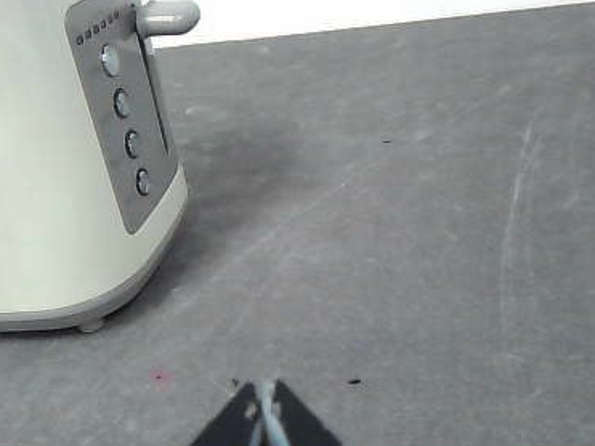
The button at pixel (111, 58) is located 25.6 cm from the end effector's fingertips.
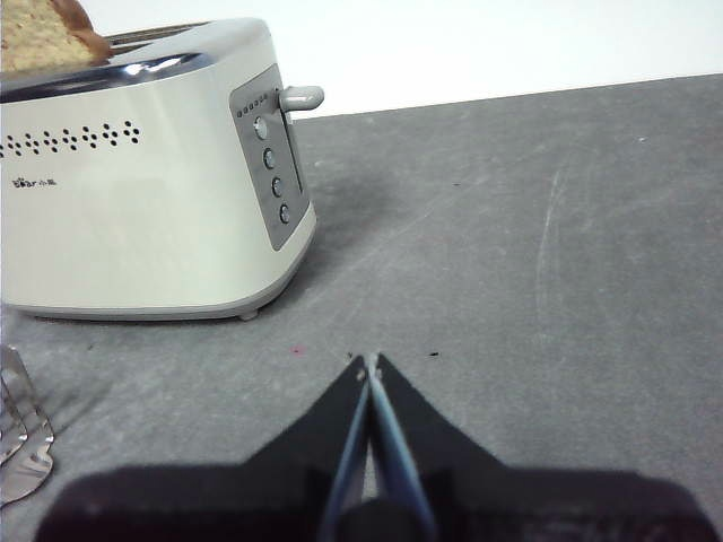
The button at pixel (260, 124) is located 25.4 cm from the end effector's fingertips.
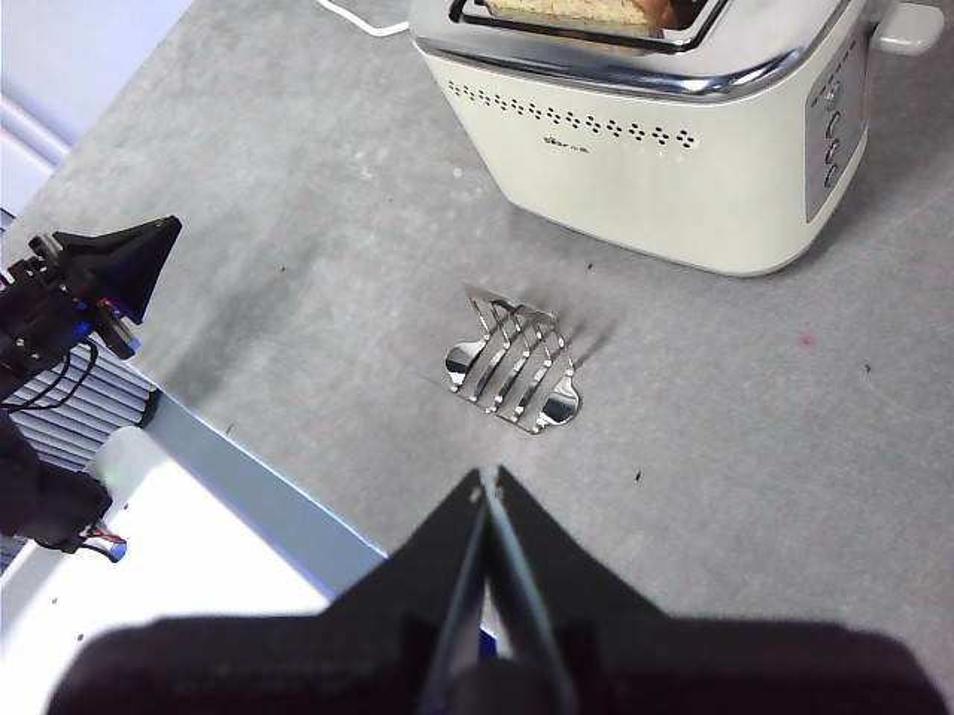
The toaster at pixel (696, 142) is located 27.3 cm from the end effector's fingertips.
